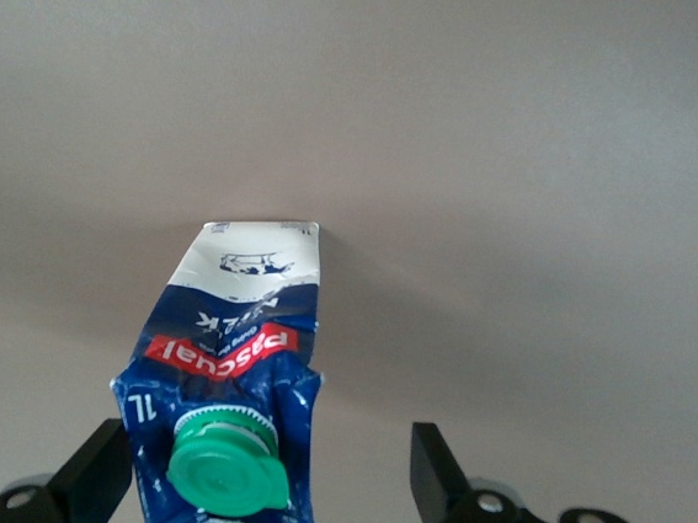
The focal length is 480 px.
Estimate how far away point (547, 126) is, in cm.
28.9
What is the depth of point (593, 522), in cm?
9.5
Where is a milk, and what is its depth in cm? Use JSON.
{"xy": [232, 331], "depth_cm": 18.1}
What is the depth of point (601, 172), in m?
0.298
